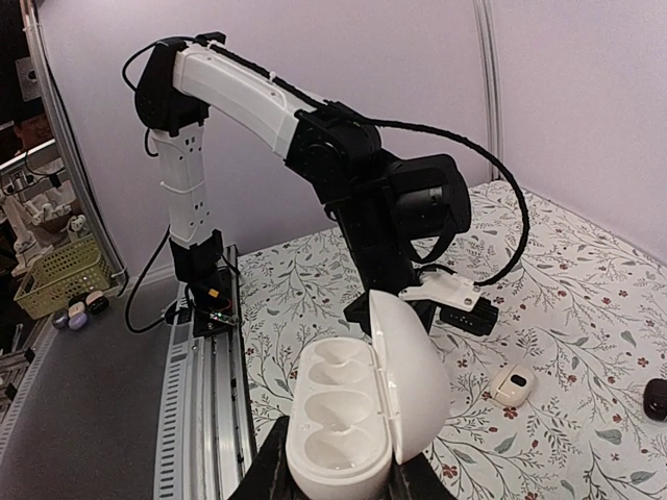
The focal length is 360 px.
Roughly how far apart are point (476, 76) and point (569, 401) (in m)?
0.79

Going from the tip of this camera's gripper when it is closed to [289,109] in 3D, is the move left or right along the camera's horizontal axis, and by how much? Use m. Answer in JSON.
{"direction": "left", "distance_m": 0.042}

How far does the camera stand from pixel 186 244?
0.52 metres

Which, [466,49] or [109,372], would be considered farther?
[466,49]

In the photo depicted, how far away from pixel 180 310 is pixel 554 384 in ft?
2.03

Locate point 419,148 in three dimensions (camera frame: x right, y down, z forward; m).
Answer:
(0.210, -0.247, 0.842)

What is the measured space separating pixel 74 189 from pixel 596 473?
97.9cm

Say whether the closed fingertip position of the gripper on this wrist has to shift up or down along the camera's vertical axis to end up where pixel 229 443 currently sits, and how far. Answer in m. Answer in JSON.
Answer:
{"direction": "down", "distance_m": 0.177}

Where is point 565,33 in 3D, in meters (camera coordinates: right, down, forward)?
(0.466, -0.433, 0.521)

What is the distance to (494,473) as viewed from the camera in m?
0.27

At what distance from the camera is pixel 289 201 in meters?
0.81

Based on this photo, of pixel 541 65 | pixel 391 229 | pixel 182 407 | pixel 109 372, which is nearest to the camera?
pixel 391 229

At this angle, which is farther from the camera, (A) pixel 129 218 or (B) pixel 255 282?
(A) pixel 129 218

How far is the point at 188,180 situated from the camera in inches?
18.09

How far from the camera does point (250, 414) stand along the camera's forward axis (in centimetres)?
40.6

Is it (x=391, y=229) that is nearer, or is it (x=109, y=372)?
(x=391, y=229)

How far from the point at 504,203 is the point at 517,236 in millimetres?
157

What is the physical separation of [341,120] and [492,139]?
0.73 metres

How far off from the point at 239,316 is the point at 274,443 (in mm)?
530

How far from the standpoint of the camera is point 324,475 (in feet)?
0.20

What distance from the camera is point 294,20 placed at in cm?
63.5

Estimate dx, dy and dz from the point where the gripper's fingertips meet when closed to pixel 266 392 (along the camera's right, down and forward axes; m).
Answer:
(-0.090, 0.133, 0.334)

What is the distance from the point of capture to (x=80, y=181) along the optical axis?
63.1cm

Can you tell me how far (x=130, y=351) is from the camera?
0.54 meters

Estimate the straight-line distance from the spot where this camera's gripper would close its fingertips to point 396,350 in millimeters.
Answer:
31

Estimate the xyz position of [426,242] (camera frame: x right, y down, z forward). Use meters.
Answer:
(0.171, -0.011, 0.647)

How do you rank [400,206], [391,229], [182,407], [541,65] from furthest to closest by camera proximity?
[541,65] > [182,407] > [391,229] > [400,206]
